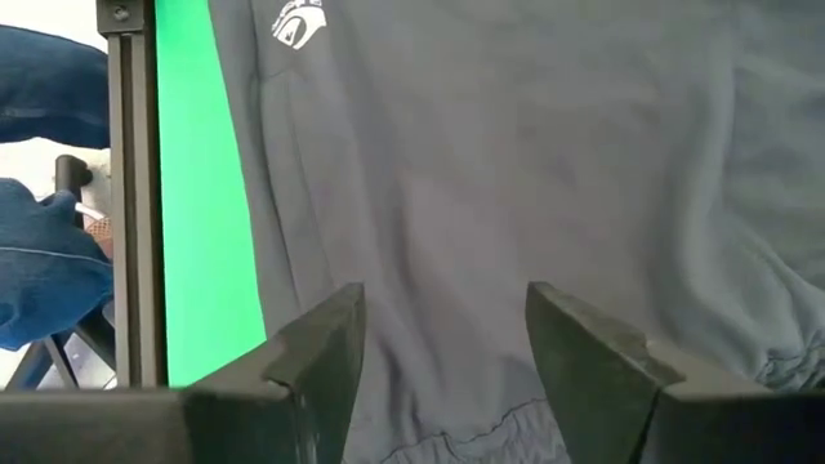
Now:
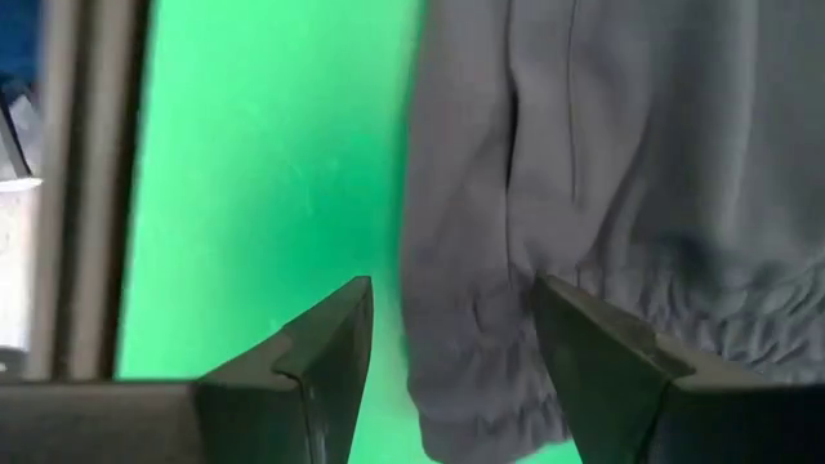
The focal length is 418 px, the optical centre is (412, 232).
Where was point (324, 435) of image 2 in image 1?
on the gripper
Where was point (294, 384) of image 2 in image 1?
on the gripper
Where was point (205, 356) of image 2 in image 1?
out of view
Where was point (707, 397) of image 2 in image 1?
on the gripper
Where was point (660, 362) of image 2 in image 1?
on the gripper
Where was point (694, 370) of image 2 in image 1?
on the gripper
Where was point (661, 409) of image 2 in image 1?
on the gripper
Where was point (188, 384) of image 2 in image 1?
on the gripper
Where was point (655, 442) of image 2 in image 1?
on the gripper
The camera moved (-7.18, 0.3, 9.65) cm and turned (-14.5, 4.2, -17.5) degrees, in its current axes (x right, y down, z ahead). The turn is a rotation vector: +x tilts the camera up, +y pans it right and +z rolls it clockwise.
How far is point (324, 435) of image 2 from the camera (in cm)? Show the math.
Same point in image 1: it moves with the camera, so can't triangulate
Estimated depth ≈ 6.8 cm
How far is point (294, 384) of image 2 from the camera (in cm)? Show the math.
Same point in image 1: it moves with the camera, so can't triangulate
Estimated depth ≈ 5.6 cm
